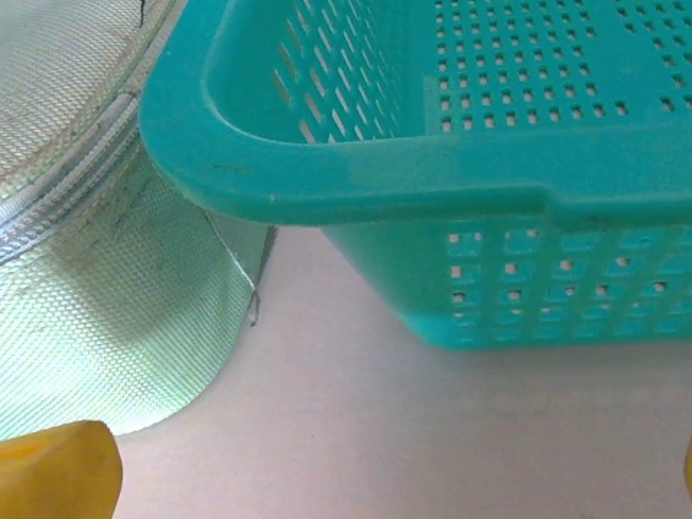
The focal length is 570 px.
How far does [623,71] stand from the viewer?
23.6cm

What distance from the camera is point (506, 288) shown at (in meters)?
0.121

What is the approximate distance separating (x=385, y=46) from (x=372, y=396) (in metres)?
0.139

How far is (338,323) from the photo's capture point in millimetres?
187

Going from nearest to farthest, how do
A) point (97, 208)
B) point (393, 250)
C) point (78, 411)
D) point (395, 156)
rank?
point (395, 156) < point (393, 250) < point (97, 208) < point (78, 411)

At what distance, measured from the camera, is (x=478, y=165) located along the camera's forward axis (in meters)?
0.071

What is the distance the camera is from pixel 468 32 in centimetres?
27.7

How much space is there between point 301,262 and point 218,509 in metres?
0.084

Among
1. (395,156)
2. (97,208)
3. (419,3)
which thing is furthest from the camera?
(419,3)

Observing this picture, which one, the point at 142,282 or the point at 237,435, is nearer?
the point at 142,282

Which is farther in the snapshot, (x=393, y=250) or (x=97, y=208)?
(x=97, y=208)

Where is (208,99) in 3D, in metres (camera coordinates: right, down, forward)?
(-0.022, -0.026, 0.092)

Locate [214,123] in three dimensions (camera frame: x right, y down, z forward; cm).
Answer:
(-2.0, -2.1, 8.7)

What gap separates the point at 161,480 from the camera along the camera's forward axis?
0.165 m

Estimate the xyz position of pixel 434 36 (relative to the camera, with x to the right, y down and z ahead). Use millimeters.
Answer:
(44, -112, 278)

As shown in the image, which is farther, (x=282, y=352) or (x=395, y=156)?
(x=282, y=352)

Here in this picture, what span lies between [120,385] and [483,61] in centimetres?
20.8

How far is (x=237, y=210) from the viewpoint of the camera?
7.7cm

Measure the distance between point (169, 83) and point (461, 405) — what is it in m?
0.114

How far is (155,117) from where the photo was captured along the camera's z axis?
9.1 cm

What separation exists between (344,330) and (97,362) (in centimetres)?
7.2

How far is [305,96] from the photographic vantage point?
0.135 m

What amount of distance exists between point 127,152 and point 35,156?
0.059ft
